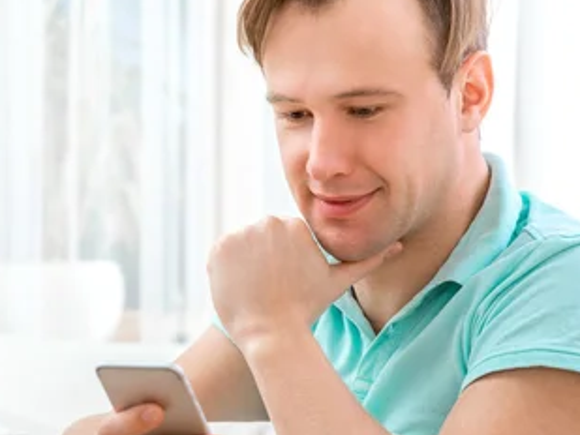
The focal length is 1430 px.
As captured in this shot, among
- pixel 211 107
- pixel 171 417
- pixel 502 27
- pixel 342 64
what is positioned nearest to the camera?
pixel 171 417

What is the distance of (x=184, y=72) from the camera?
11.9ft

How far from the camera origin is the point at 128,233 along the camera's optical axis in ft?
12.3

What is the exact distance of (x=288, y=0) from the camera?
1.29 metres

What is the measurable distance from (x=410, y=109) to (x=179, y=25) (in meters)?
2.40

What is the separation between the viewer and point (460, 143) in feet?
4.48

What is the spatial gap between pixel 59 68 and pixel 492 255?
108 inches

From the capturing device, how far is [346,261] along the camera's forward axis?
1294mm

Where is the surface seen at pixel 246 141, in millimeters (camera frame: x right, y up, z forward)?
(-106, 186, 3495)

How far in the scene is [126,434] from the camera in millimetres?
992

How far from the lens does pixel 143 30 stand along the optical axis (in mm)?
3655

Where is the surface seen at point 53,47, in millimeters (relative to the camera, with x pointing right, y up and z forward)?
(-647, 465, 3893)

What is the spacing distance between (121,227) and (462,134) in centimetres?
244

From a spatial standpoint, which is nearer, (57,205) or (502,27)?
(502,27)

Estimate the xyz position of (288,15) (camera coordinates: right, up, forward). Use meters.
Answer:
(0.00, 0.18, 1.28)

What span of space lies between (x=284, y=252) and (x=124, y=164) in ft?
8.35

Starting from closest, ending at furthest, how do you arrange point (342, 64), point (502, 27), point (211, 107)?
point (342, 64) → point (502, 27) → point (211, 107)

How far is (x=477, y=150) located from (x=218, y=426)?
46 cm

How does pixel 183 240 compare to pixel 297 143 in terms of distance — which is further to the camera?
pixel 183 240

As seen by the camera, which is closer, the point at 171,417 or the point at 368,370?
the point at 171,417

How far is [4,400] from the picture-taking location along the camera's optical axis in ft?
12.6

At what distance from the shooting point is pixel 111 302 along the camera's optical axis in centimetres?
377

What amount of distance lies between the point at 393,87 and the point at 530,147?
1302mm
